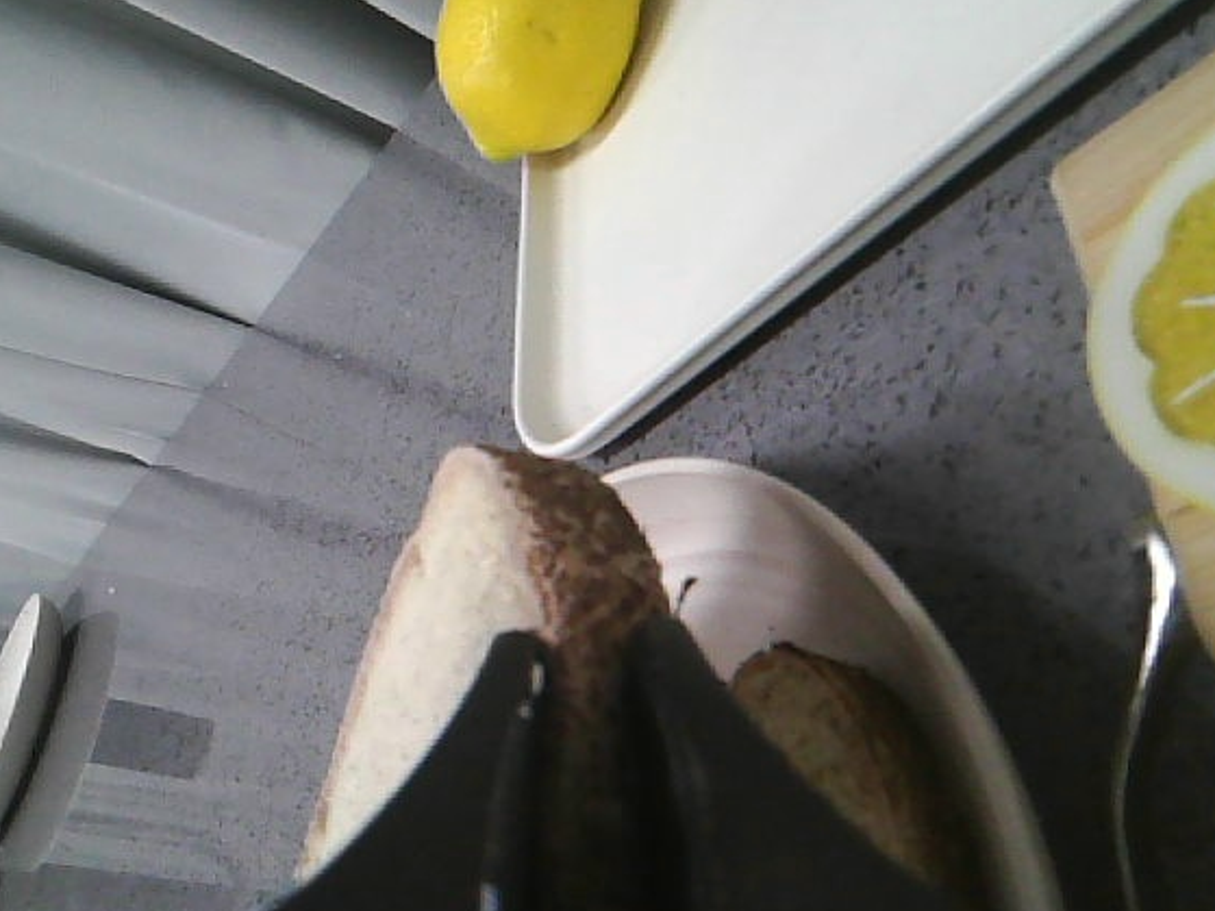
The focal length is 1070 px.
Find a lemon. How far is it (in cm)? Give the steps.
Location: (540, 5)
Endpoints: (437, 39), (633, 39)
Apparent size = 633 − 437 = 196 px
Actual size ≈ 6.3 cm
Depth = focal length × actual size ÷ apparent size = 1070 × 6.3 ÷ 196 = 34.4 cm
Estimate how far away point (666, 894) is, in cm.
8.6
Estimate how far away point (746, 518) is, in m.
0.199
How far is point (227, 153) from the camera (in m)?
0.616
